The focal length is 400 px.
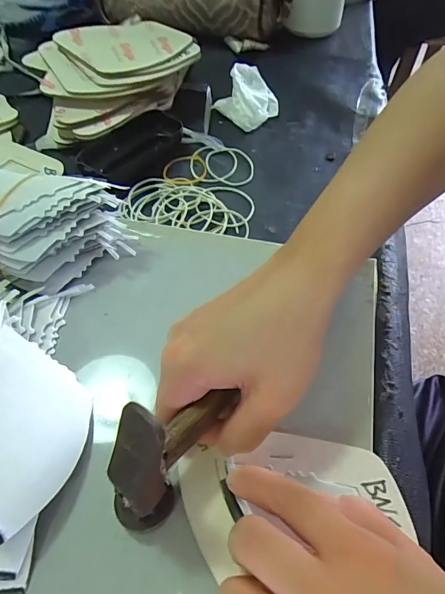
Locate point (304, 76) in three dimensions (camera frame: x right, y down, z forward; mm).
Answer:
(99, -265, 481)

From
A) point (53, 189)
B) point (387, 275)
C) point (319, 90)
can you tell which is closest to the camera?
point (53, 189)

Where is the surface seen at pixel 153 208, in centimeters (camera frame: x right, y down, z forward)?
(-6.5, -8.3, 37.4)

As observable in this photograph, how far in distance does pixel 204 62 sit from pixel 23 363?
443mm

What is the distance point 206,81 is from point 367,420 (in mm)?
432

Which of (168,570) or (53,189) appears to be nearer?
(168,570)

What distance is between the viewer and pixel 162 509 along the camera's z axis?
0.201 meters

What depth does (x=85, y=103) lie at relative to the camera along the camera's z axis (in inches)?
16.12

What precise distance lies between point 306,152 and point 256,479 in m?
0.349

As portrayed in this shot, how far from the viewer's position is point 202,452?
0.226 m

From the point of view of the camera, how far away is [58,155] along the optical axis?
424mm

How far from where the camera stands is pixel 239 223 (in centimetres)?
36.1

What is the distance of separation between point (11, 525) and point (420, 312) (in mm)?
1177

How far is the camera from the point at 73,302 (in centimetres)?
29.3

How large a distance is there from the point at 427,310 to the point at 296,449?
1088 mm

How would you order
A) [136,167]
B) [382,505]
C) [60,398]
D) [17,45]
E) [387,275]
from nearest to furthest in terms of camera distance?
[382,505] < [60,398] < [387,275] < [136,167] < [17,45]

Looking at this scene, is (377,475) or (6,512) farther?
(377,475)

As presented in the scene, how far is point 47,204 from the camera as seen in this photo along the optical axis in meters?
0.266

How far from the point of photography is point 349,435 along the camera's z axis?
231 mm

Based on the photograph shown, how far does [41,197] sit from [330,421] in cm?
23.4

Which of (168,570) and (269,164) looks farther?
(269,164)

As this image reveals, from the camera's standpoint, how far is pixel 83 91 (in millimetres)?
407

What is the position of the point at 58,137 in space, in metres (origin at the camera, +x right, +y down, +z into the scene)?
(-0.169, -0.165, 0.413)
